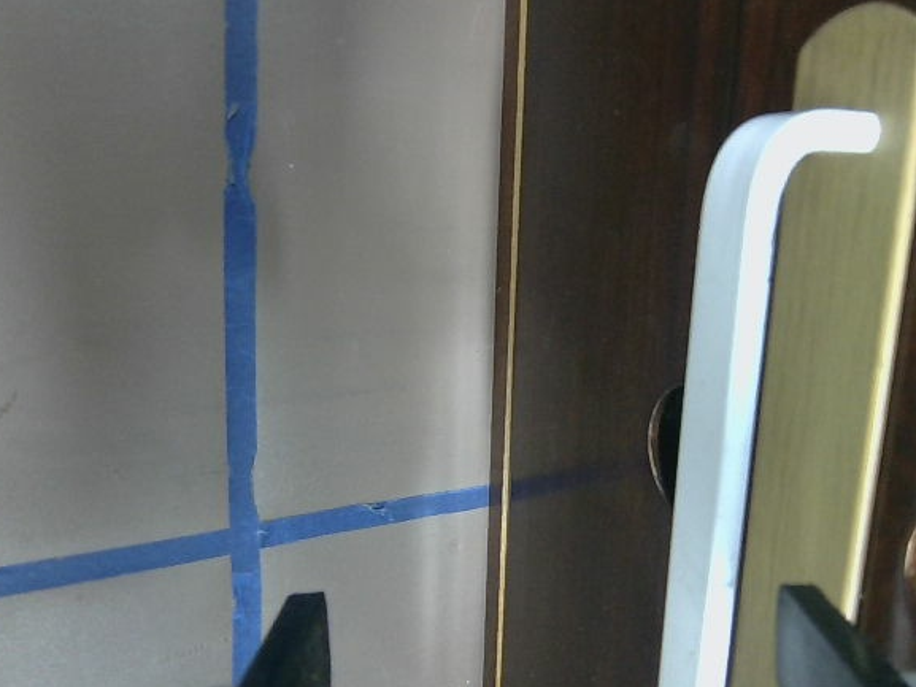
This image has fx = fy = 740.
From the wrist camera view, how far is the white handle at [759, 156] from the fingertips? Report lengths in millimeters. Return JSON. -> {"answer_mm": 101}
